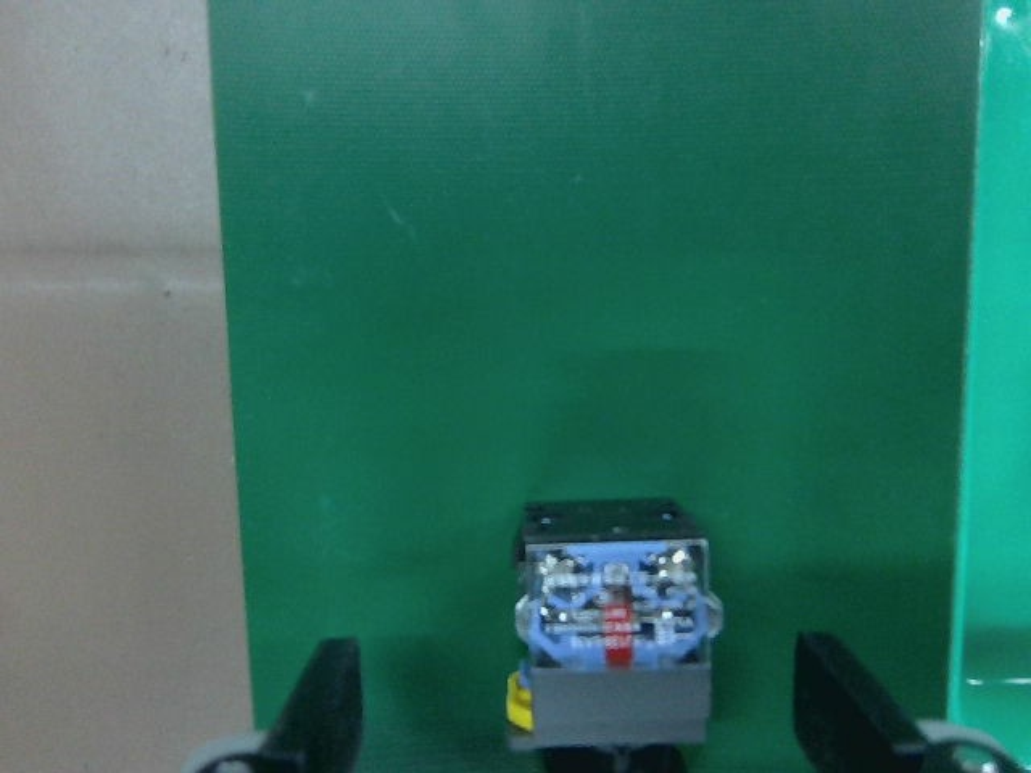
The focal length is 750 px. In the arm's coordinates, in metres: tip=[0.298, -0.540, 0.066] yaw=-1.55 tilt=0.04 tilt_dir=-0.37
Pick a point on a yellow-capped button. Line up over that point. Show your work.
Yellow-capped button: at (519, 702)
Where the gripper would land: (573, 656)
Error right in the picture ≈ -0.012 m
Error up in the picture ≈ -0.004 m
Picture right, in the arm's axes = (cos(yaw), sin(yaw)) = (cos(-1.55), sin(-1.55)) = (0.021, -1.000)
Picture up, in the arm's axes = (-sin(yaw), cos(yaw)) = (1.000, 0.021)
Move = error right · picture right + error up · picture up = -0.012 · (0.021, -1.000) + (-0.004) · (1.000, 0.021) = (-0.004, 0.012) m
New position = tip + move = (0.298, -0.540) + (-0.004, 0.012) = (0.294, -0.528) m
Distance to move = √((-0.004)² + 0.012²) = 0.013 m
Lined up before the move (within 0.02 m)? 0.013 < 0.02, so yes
